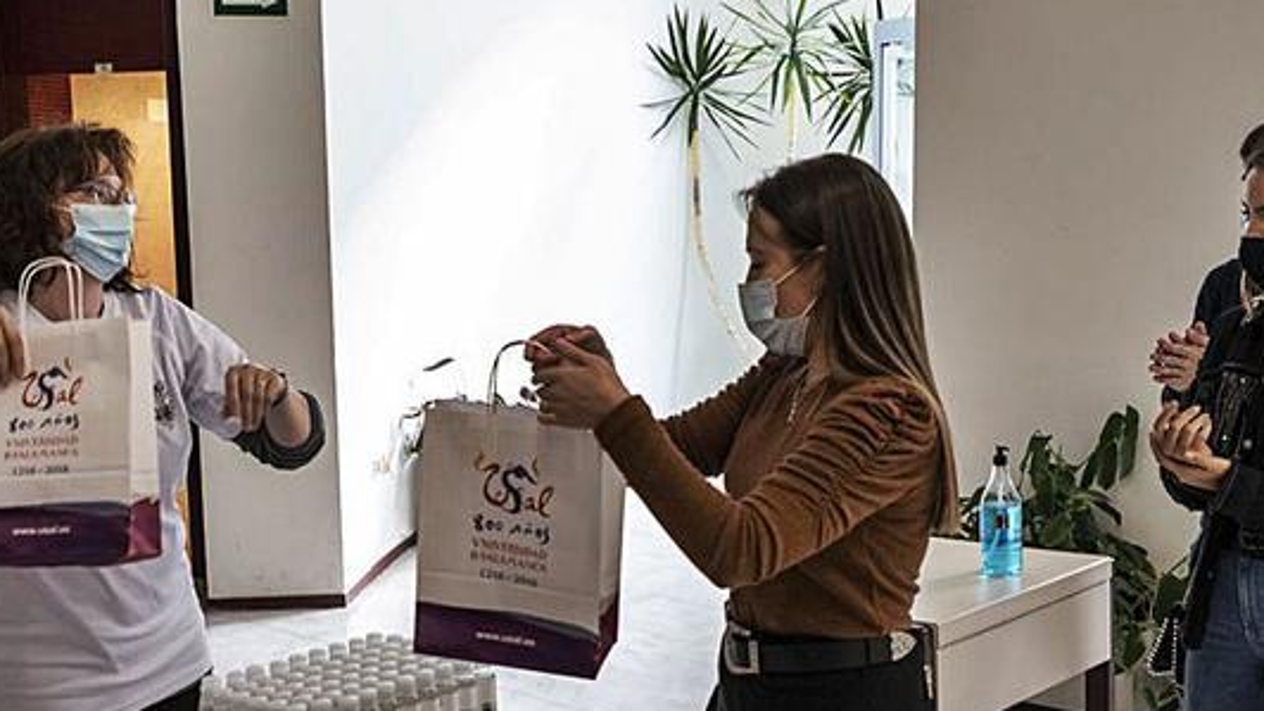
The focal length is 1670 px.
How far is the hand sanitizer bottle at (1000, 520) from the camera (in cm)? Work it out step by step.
Opposite edges: (1000, 446), (1000, 578)
True size ≈ 26.4 cm
Apparent size = 578 − 446 = 132 px
Distance from the camera = focal length × true size ÷ apparent size = 1670 × 26.4 ÷ 132 = 334.0 cm
